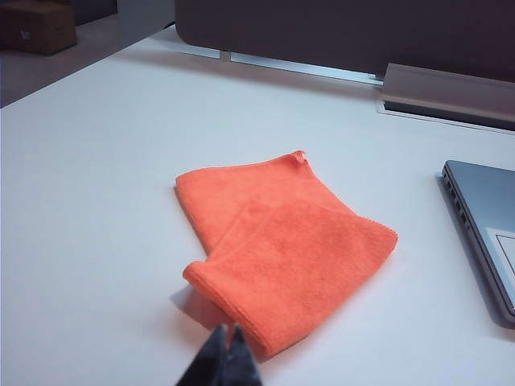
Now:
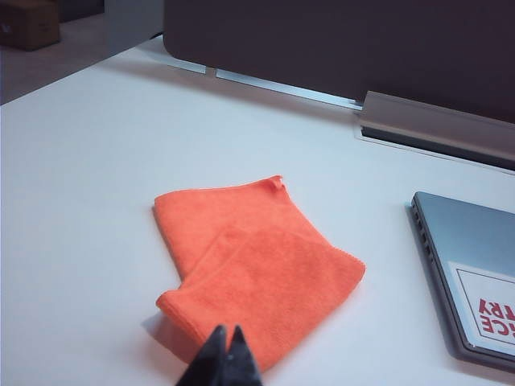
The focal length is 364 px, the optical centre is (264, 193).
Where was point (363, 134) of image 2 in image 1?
[385, 108]
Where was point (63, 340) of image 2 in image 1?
[92, 316]
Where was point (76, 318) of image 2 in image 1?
[103, 294]
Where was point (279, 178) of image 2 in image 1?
[301, 153]
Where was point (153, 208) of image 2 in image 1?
[174, 187]
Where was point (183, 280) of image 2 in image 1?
[208, 254]
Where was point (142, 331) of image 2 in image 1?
[170, 305]
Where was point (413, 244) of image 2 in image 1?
[446, 214]
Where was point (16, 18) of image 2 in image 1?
[32, 23]
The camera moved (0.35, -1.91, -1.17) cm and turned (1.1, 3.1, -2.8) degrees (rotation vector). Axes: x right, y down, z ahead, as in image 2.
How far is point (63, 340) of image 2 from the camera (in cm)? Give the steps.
Same point in image 1: (92, 316)
Lens distortion: small
With the camera's turn undone = (92, 316) rotated by (-1.1, -3.1, 2.8) degrees = (60, 318)
Disparity in y = 318 − 340 = -22 px
Pixels from centre = 318 − 193 = 125 px
Depth = (focal length × move down − pixels from centre × move ahead) ÷ disparity = (364 × (-1.91) − 125 × (-1.17)) ÷ (-22) = (-695.24 − (-146.25)) ÷ (-22) = -548.99 ÷ (-22) = 25.0 cm
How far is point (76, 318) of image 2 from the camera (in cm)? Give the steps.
Same point in image 1: (103, 294)
Lens distortion: small
With the camera's turn undone = (103, 294) rotated by (-1.1, -3.1, 2.8) degrees = (73, 296)
Disparity in y = 296 − 318 = -22 px
Pixels from centre = 296 − 193 = 103 px
Depth = (focal length × move down − pixels from centre × move ahead) ÷ disparity = (364 × (-1.91) − 103 × (-1.17)) ÷ (-22) = (-695.24 − (-120.51)) ÷ (-22) = -574.73 ÷ (-22) = 26.1 cm
